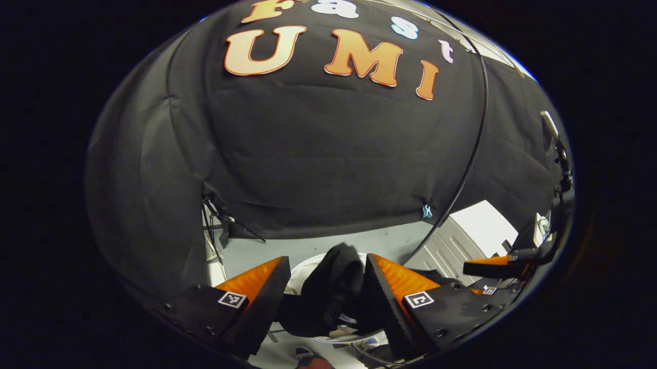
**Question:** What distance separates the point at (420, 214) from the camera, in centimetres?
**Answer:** Looks like 115.7 centimetres.

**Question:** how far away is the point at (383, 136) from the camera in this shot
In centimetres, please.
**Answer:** Estimated at 70.8 centimetres.

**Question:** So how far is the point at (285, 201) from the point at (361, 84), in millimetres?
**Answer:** They're about 735 millimetres apart.

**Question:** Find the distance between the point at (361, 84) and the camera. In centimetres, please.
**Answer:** Looks like 54.7 centimetres.

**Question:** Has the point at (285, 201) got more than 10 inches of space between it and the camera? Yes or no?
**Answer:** Yes

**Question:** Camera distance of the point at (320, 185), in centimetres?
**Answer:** The depth is 81.7 centimetres.

